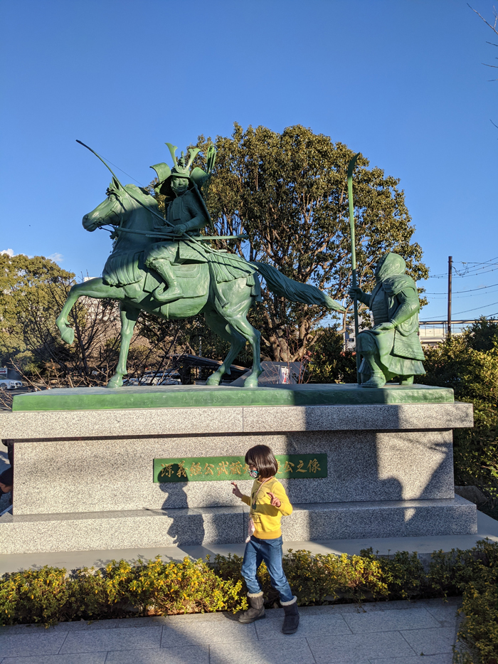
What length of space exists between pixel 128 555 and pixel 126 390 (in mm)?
1527

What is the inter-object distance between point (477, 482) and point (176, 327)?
8.19m

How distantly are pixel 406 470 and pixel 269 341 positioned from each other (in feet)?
38.8

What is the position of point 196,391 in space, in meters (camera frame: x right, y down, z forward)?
(-0.50, 0.57, 4.57)

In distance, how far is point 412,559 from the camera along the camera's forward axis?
3570 millimetres

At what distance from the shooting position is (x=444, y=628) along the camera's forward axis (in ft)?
10.2

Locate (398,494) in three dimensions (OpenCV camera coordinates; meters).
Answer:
(1.42, 1.54, 4.53)

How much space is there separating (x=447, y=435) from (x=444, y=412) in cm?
27

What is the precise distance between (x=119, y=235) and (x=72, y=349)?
811 centimetres

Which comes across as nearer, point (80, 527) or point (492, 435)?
point (80, 527)

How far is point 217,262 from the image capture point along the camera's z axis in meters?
5.26

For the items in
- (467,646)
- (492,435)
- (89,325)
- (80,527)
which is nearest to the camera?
(467,646)

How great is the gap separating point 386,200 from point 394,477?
44.7 feet

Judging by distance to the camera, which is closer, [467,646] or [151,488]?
[467,646]

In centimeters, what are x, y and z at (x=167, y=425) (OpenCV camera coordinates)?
(-73, 83, 428)

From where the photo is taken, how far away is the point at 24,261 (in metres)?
28.1

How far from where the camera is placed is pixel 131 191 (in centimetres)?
534

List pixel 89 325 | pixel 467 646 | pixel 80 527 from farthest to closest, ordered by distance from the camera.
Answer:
pixel 89 325 → pixel 80 527 → pixel 467 646

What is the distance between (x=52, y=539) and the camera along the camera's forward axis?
404 centimetres

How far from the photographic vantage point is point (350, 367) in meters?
11.6

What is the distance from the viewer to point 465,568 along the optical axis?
137 inches

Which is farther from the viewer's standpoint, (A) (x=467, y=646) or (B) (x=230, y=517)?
(B) (x=230, y=517)

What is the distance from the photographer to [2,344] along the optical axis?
80.7ft
